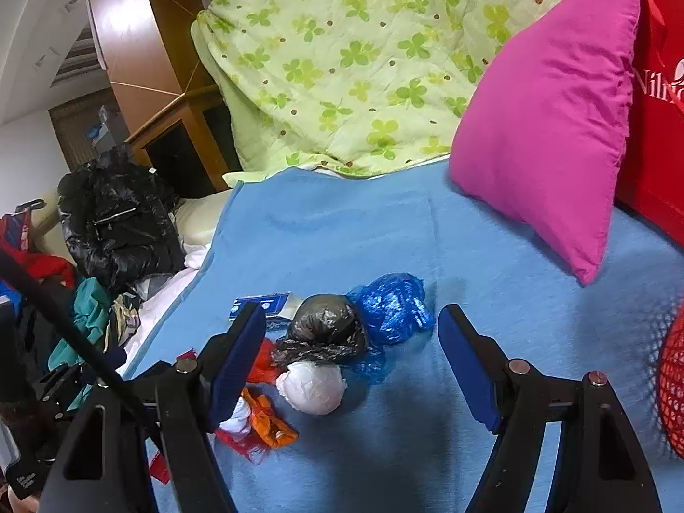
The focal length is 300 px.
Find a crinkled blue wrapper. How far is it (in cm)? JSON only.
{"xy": [392, 309], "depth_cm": 25.9}
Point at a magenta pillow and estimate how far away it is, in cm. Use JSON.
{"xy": [537, 147], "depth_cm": 27.3}
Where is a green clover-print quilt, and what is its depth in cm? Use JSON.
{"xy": [347, 45], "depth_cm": 84.9}
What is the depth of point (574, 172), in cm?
23.6
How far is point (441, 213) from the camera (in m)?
0.459
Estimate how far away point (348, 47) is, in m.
0.851
